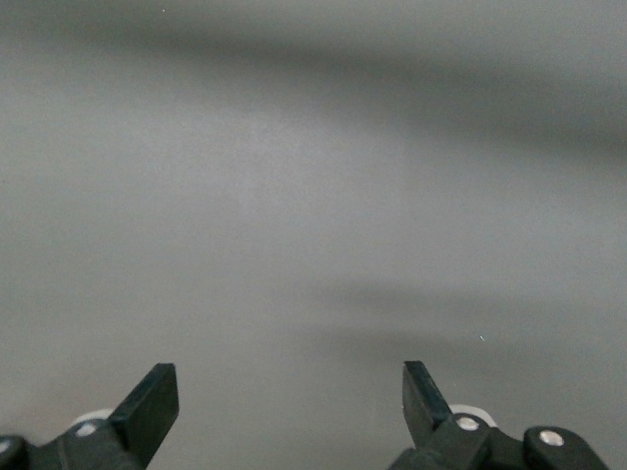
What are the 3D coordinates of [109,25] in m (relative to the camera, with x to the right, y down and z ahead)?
(-0.278, -0.285, 0.528)

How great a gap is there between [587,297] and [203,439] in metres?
0.589

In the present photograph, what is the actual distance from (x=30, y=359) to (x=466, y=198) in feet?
2.221

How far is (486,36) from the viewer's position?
50.7 centimetres

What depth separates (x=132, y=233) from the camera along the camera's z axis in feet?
1.805

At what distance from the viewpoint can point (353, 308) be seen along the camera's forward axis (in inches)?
21.42

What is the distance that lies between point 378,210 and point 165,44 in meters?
0.368

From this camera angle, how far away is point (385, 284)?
1.769ft

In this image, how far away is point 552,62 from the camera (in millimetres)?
506

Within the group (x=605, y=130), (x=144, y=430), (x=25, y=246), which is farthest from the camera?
(x=25, y=246)

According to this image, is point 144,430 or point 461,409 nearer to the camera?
point 144,430

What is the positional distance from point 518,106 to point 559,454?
524mm

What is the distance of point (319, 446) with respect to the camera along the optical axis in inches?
22.14

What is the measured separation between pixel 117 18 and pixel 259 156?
0.267 m

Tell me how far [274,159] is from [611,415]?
0.598m

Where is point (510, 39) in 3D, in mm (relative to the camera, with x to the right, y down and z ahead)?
(259, -257, 506)

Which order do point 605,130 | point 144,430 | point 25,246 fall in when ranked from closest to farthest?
1. point 144,430
2. point 605,130
3. point 25,246

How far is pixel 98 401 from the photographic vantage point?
57.4 centimetres

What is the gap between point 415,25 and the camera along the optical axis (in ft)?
1.672

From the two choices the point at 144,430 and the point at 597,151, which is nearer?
the point at 144,430

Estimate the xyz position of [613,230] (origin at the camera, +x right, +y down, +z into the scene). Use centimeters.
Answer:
(40.8, -0.7, 52.0)

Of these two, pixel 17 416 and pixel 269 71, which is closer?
pixel 269 71

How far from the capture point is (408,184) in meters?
0.527
